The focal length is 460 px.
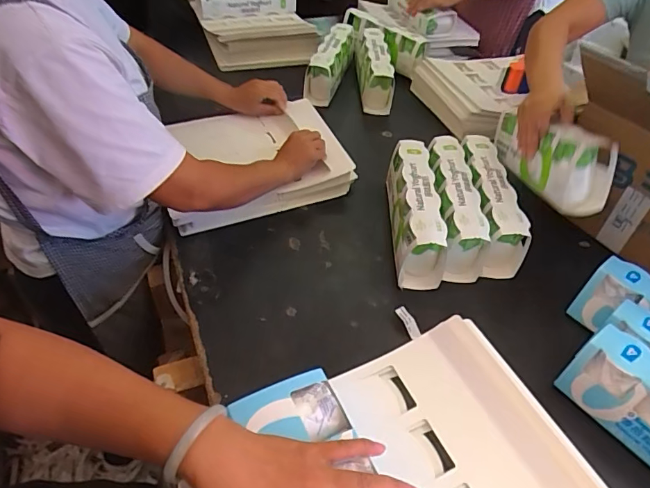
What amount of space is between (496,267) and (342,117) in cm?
47.7

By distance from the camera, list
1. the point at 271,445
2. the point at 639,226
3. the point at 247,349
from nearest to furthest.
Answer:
the point at 271,445 < the point at 247,349 < the point at 639,226

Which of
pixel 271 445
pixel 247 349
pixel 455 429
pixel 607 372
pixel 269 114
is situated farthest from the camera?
pixel 269 114

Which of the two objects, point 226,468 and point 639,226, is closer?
point 226,468

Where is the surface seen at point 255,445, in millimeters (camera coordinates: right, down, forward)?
(-52, 152, 350)

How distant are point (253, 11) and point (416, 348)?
3.624 ft

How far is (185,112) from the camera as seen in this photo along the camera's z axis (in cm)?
94.8

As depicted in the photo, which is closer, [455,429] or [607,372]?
[455,429]

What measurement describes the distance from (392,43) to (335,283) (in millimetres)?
743

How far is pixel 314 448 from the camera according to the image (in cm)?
37.0

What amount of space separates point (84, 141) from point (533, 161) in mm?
645

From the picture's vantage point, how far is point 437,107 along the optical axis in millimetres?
1092

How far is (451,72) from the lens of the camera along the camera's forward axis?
114.8 centimetres

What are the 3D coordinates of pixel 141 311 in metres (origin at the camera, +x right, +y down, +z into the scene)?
(-0.310, 0.114, 0.783)

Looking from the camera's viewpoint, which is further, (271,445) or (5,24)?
(5,24)

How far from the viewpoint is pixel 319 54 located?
1051 millimetres

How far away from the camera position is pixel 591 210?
0.674 meters

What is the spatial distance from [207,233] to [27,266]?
267mm

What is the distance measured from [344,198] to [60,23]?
0.512m

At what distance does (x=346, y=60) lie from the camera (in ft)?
3.757

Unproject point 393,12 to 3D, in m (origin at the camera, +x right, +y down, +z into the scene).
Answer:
(0.214, -0.724, 1.452)

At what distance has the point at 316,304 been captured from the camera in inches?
26.86

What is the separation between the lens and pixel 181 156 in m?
0.600
